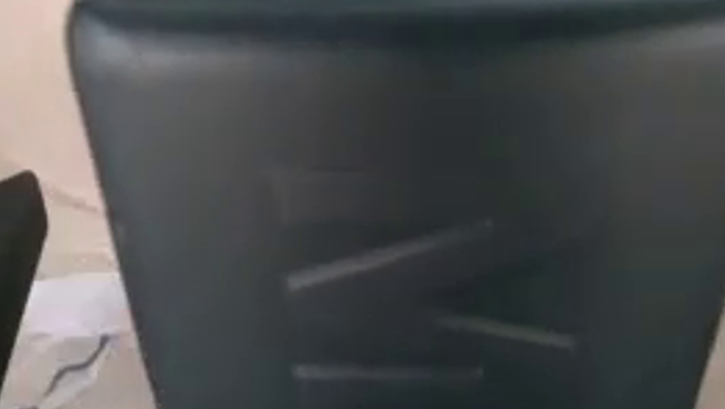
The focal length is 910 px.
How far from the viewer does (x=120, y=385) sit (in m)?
0.132

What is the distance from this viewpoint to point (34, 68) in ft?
0.599

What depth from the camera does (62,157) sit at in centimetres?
17.2

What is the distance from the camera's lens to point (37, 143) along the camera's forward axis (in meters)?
0.173

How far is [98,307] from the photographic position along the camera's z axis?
14.5 centimetres
